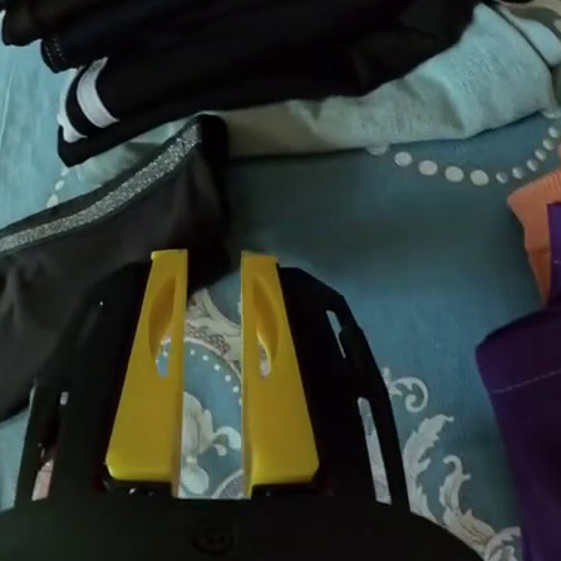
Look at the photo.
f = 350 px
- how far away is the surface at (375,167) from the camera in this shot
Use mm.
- About 218 mm.
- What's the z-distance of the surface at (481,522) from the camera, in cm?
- Estimated at 16.1 cm.
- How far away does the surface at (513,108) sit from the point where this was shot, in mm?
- Somewhere near 182 mm.
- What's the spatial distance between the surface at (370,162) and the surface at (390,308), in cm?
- They're about 9.3 cm apart.
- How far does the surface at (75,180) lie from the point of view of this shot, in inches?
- It's about 11.2 in away.
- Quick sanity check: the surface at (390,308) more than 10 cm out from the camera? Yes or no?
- yes
